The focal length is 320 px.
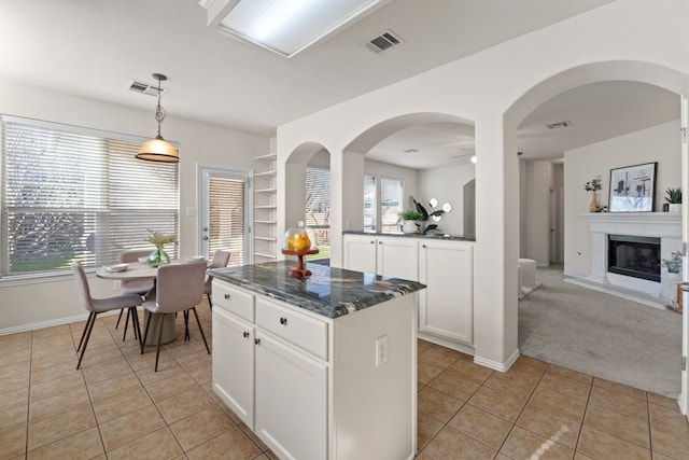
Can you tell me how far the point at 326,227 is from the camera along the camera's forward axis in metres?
6.45

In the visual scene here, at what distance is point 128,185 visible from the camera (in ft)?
14.0

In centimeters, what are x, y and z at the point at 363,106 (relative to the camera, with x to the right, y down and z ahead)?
(22, -144, 370)

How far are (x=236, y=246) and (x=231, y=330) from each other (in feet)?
12.0

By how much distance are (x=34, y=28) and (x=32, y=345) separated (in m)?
2.88

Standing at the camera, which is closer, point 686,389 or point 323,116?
point 686,389

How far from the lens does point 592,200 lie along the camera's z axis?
611 cm

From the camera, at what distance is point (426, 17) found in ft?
7.50

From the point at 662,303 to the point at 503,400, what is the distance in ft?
13.4

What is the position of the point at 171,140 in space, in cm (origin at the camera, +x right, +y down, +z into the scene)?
(-250, -129, 460)

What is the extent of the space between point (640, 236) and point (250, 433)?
6.54 metres

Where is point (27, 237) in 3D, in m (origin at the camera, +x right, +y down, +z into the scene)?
(-3.58, 0.09, 3.60)

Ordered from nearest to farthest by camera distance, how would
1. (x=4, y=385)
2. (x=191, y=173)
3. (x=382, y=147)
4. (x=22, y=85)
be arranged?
(x=4, y=385), (x=22, y=85), (x=191, y=173), (x=382, y=147)

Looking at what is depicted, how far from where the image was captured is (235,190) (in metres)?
5.37

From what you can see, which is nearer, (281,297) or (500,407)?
(281,297)

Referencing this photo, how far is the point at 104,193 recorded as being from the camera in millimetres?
4078

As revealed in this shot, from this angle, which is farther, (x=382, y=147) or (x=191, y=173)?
(x=382, y=147)

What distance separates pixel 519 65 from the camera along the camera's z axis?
2.50 m

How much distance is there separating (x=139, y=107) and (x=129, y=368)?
3.29 meters

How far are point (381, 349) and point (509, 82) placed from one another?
2.34 metres

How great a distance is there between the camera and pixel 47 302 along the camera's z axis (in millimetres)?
3715

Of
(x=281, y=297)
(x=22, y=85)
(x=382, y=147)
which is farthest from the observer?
(x=382, y=147)

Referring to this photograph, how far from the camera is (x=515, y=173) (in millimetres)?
2781
